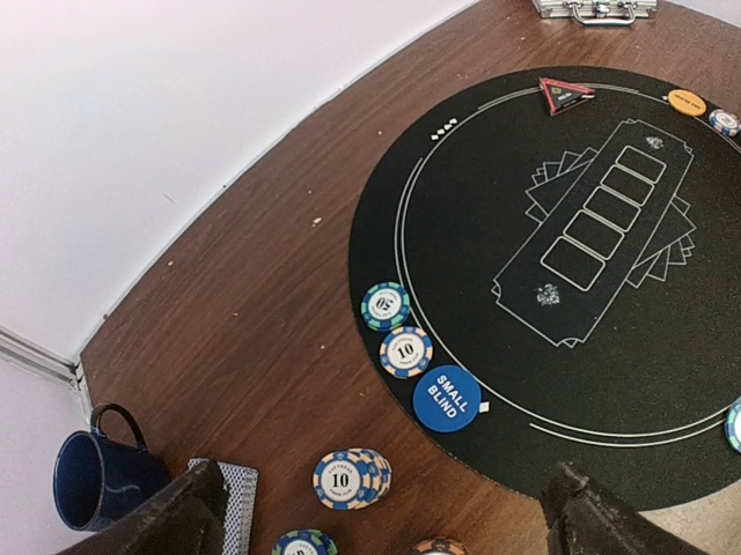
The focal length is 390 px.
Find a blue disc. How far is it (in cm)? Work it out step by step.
Position in the image: (447, 396)
Endpoints: (412, 399), (481, 399)
Size in pixels = 481 − 412 = 69 px
Physical size ≈ 4.9 cm
Distance from the camera = focal length × physical size / size in pixels = 390 × 4.9 / 69 = 27.7 cm
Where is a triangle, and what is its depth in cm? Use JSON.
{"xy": [565, 94], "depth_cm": 37.3}
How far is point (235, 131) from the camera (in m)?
0.475
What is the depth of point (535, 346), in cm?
26.6
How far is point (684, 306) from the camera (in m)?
0.237
